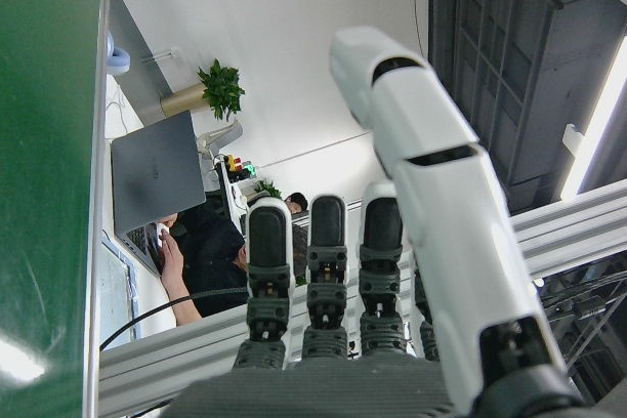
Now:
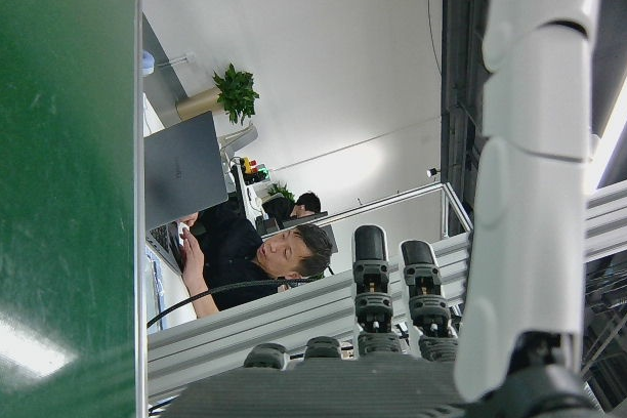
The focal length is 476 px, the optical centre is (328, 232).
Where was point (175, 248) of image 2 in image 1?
[153, 250]
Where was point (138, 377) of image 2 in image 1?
[87, 399]
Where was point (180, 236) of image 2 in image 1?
[159, 237]
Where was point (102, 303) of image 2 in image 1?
[44, 327]
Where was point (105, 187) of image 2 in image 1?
[53, 201]
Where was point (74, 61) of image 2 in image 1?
[21, 69]
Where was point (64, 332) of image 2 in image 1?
out of view
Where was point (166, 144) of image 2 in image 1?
[142, 145]
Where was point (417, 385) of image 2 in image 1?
on the gripper
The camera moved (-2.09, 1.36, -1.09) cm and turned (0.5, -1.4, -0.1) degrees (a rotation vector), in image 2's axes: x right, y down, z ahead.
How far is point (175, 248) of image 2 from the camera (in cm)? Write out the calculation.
Match in image 1: (153, 250)
Lens distortion: small
Corrected for the turn = (153, 250) rotated by (-0.5, 1.4, 0.1) degrees = (166, 254)
Shift in x = 166 - 175 = -9 px, too small to triangulate
Depth ≈ 129.9 cm
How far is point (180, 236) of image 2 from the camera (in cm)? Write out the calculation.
Match in image 1: (159, 237)
Lens distortion: small
Corrected for the turn = (159, 237) rotated by (-0.5, 1.4, 0.1) degrees = (172, 241)
Shift in x = 172 - 180 = -8 px, too small to triangulate
Depth ≈ 133.8 cm
